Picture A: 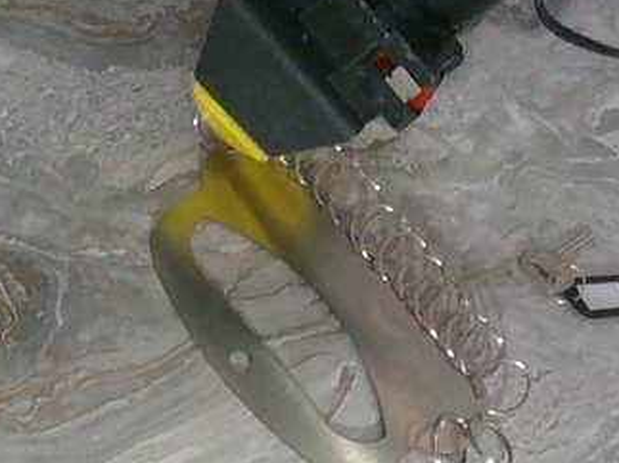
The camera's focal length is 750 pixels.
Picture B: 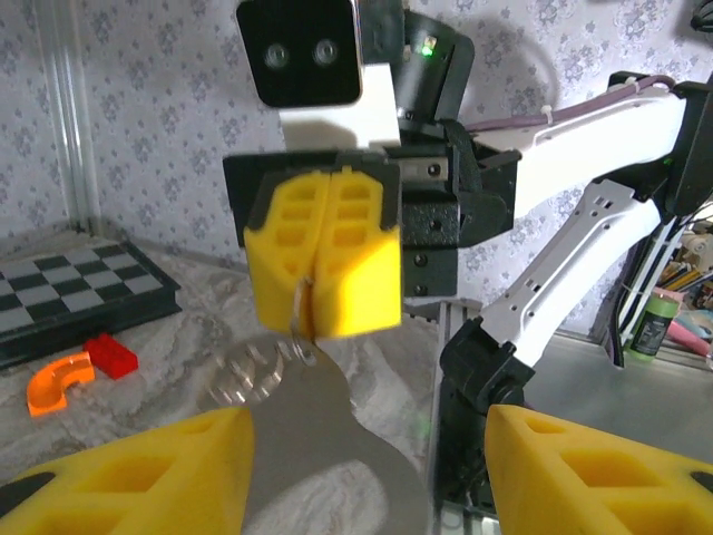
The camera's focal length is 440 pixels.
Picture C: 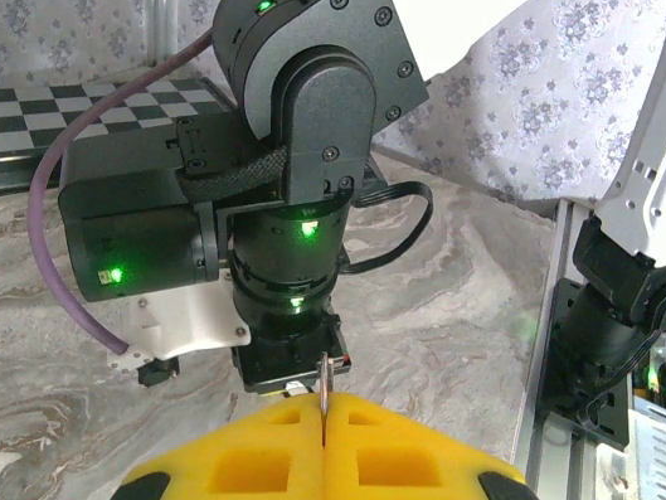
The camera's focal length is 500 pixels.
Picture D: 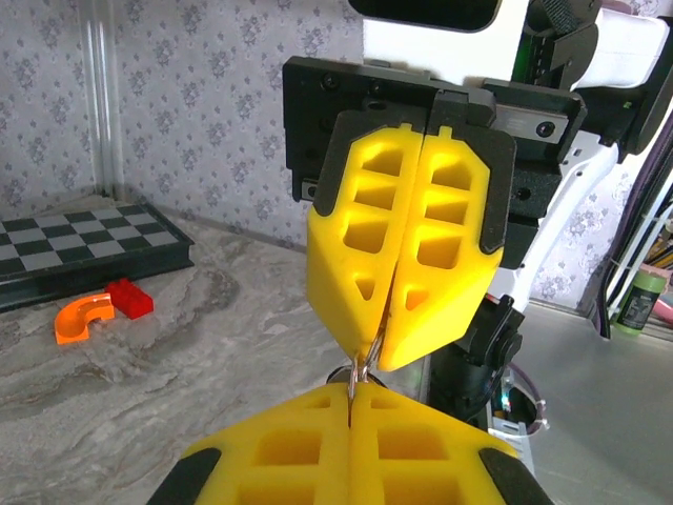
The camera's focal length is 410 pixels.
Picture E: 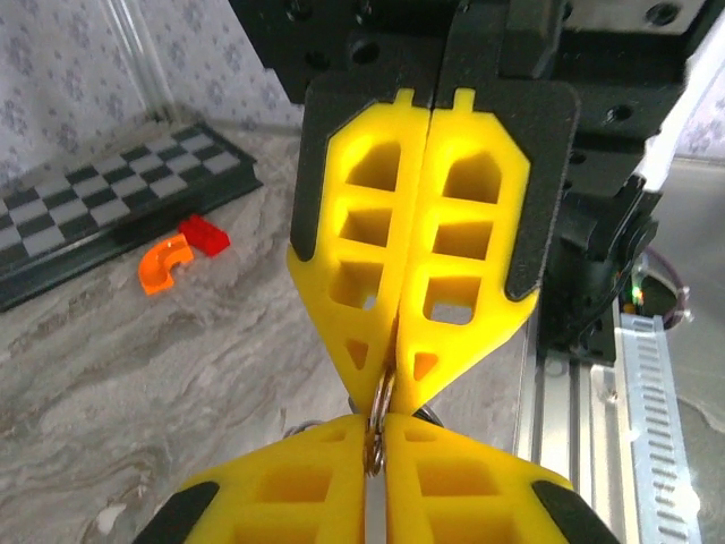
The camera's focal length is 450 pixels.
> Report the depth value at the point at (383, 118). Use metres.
0.087 meters
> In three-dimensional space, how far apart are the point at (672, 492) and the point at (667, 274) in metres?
0.241 meters
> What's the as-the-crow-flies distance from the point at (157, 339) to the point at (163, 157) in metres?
0.313 meters
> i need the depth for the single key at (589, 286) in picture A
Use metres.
0.335 meters
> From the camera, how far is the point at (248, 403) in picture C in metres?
0.364 meters
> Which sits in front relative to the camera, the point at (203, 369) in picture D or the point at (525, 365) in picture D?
the point at (203, 369) in picture D
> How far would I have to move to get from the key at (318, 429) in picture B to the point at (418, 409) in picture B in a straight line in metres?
0.132 meters
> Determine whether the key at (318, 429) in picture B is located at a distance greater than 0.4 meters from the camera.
yes
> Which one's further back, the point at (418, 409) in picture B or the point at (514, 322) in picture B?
the point at (418, 409) in picture B
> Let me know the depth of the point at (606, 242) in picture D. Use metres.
0.704 meters
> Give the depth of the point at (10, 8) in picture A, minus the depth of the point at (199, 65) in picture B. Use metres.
-0.407 meters
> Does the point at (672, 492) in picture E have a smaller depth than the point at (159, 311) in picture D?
yes
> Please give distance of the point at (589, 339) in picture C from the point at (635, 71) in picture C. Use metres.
0.381 meters
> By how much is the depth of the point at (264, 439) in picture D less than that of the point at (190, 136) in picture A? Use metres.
0.236 meters
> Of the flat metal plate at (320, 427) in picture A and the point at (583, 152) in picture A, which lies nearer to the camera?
the flat metal plate at (320, 427) in picture A
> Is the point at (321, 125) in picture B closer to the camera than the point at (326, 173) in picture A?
yes
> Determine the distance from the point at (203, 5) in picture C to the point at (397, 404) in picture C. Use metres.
0.741 meters
